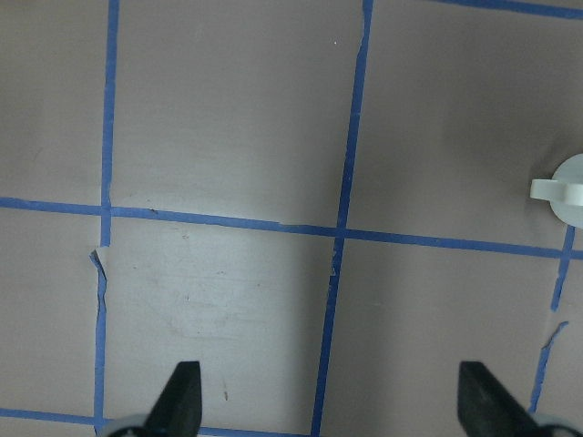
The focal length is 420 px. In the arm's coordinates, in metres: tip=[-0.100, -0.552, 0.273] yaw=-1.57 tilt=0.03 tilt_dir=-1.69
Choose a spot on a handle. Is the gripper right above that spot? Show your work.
Handle: at (551, 190)
Spot straight below the gripper: (301, 245)
Gap right in the image: about 0.223 m
Gap up in the image: about 0.054 m
Image right, in the arm's axes = (cos(yaw), sin(yaw)) = (cos(-1.57), sin(-1.57)) = (0.001, -1.000)
Image up, in the arm's axes = (-sin(yaw), cos(yaw)) = (1.000, 0.001)
Move = gap right * image right + gap up * image up = 0.223 * (0.001, -1.000) + 0.054 * (1.000, 0.001) = (0.054, -0.223) m
New position = tip + move = (-0.100, -0.552) + (0.054, -0.223) = (-0.046, -0.775) m
Length of the move = sqrt(0.054^2 + (-0.223)^2) = 0.229 m
Lined up (within 0.02 m)? 0.229 >= 0.02, so no
